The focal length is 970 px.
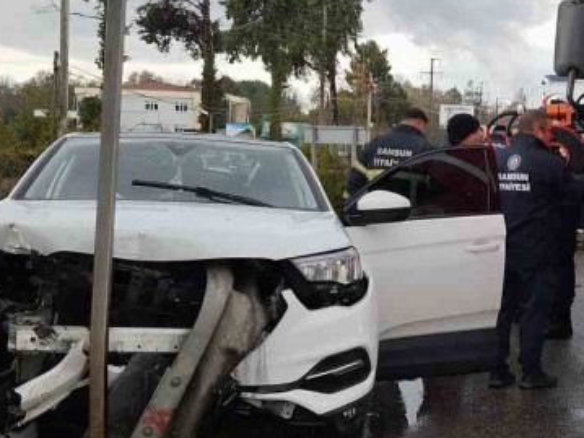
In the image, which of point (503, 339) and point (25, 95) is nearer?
point (503, 339)

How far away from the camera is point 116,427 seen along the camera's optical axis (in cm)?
406

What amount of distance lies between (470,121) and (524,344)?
2.68 m

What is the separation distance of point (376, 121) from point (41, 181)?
55406mm

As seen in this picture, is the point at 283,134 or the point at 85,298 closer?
the point at 85,298

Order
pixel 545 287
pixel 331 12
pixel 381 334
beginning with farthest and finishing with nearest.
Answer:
pixel 331 12, pixel 545 287, pixel 381 334

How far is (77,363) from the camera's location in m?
3.74

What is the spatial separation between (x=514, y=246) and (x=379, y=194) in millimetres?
1611

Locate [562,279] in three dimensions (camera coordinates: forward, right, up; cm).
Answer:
(750, 213, -48)

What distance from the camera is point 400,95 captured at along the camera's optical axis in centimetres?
7017

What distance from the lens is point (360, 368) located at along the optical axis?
4.04 metres

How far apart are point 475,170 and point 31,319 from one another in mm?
2603

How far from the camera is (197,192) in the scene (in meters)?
4.86

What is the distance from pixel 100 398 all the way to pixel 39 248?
1.99 feet

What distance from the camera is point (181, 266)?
3994mm

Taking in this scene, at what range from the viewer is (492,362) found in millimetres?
5310

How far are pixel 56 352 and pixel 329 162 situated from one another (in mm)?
18659

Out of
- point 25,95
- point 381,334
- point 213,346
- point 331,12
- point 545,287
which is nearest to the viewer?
point 213,346

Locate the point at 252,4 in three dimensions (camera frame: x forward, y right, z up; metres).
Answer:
(38.41, -1.49, 8.40)

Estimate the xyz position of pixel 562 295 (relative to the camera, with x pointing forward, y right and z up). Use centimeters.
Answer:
(763, 216, -62)

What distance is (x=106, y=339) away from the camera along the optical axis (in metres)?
3.67

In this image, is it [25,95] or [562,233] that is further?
[25,95]

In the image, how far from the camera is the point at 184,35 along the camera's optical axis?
1754 inches
